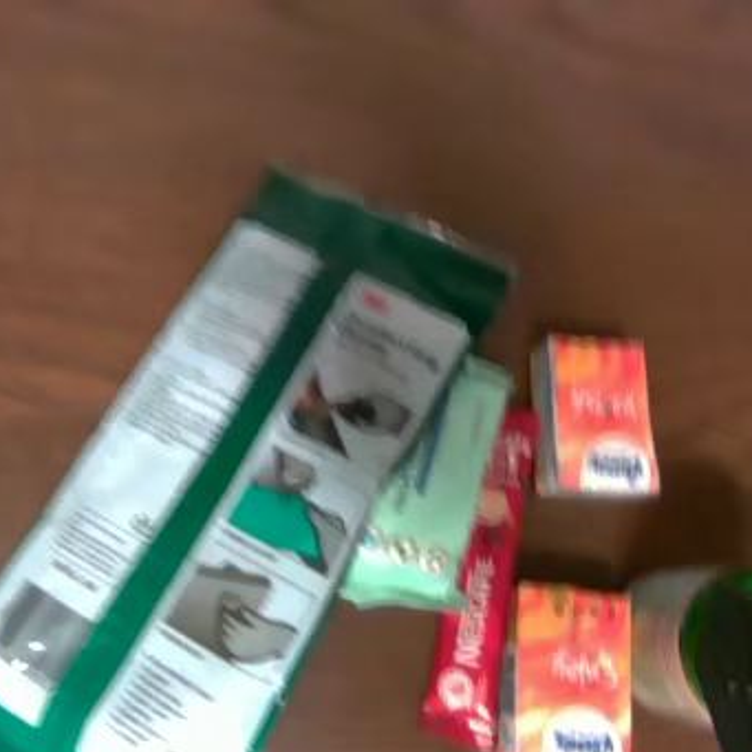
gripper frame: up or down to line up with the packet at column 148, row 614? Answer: down
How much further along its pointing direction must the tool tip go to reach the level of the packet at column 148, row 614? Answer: 157 mm
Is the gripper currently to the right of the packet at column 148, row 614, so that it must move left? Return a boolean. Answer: true
